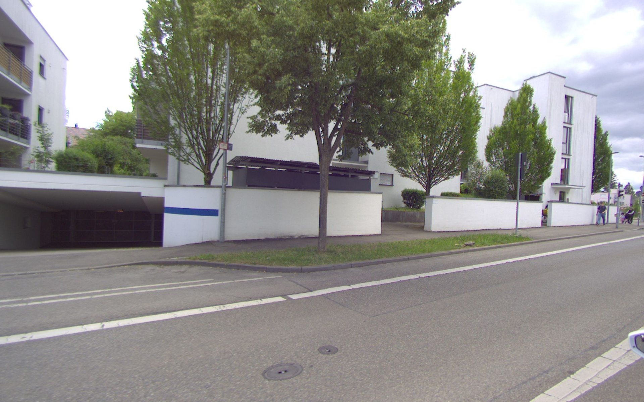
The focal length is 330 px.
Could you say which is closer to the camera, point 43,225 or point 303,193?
point 303,193

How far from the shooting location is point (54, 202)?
1690 cm

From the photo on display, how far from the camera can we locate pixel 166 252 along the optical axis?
27.1ft

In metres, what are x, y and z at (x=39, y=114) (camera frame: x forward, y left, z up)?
(20.34, 17.57, 5.27)

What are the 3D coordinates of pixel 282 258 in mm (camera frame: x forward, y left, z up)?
(7677, 966, -1235)

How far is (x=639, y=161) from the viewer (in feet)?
143

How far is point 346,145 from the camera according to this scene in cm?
1074

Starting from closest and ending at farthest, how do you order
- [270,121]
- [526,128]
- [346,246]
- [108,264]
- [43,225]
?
1. [108,264]
2. [270,121]
3. [346,246]
4. [43,225]
5. [526,128]

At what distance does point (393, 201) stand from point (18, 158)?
21966 millimetres

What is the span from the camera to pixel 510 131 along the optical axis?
24282 mm

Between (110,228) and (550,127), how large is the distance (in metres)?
38.1

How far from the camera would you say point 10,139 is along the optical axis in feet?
54.6

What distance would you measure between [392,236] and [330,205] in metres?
2.70

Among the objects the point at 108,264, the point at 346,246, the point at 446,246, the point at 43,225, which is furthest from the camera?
the point at 43,225

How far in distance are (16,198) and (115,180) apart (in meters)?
5.03

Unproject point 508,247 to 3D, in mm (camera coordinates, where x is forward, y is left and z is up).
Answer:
(11229, -6269, -1446)

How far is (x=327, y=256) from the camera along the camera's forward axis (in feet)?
27.1

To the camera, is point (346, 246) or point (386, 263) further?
point (346, 246)

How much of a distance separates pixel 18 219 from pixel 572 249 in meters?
24.6

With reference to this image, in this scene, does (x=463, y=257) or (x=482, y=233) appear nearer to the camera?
(x=463, y=257)

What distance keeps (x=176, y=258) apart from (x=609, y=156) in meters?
42.5

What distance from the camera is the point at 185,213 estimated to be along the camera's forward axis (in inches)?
400

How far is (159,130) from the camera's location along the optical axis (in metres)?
10.7
